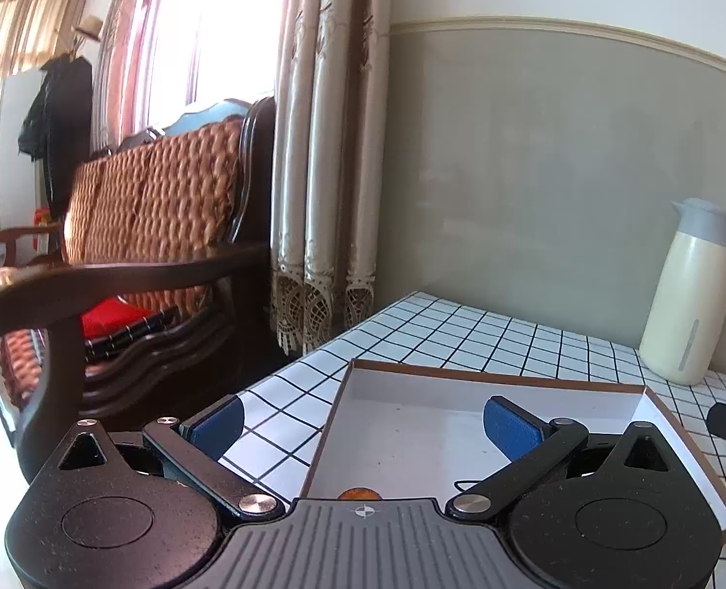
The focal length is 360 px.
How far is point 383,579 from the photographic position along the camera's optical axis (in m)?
0.042

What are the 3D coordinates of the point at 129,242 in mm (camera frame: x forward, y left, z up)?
(957, 719, 167)

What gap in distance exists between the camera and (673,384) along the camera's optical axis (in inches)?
15.08

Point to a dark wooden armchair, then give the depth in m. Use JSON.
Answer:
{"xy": [121, 267], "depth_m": 0.462}

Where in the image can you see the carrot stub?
[359,494]

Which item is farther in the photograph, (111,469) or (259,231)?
(259,231)

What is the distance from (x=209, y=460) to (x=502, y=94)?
679 millimetres

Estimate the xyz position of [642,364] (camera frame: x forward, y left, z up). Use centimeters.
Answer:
(44.5, -44.1, -10.6)

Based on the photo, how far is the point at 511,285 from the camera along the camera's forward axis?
2.027 ft

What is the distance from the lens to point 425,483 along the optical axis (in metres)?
0.249

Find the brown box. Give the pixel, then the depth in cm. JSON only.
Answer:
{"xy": [496, 378], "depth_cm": 32.8}

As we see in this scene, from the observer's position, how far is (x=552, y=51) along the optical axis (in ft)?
1.561

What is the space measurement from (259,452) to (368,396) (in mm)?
119

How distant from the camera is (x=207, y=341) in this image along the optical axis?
698 millimetres

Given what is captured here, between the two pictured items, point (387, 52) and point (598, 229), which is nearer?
point (598, 229)

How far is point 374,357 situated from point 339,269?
11.03 inches

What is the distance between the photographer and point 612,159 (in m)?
0.474

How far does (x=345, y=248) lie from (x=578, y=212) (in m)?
0.427

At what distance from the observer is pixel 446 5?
54.9cm

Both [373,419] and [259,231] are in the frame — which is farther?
[259,231]
